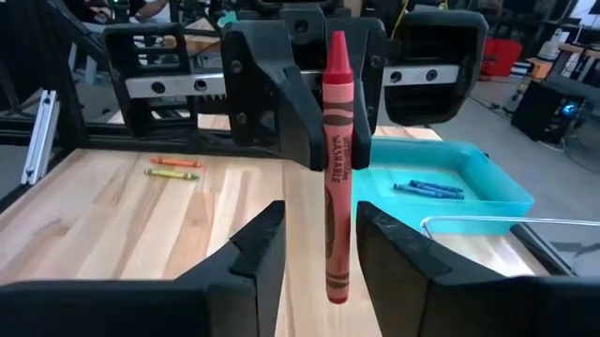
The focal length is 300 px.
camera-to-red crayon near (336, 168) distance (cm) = 9.3
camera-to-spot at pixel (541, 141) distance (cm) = 280.7
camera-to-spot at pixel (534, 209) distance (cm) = 190.4
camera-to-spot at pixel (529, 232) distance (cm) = 44.4
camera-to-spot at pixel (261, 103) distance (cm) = 14.1
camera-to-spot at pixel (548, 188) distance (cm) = 214.3
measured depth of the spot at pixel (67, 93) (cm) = 49.2
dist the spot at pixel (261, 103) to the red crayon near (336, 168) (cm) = 6.3
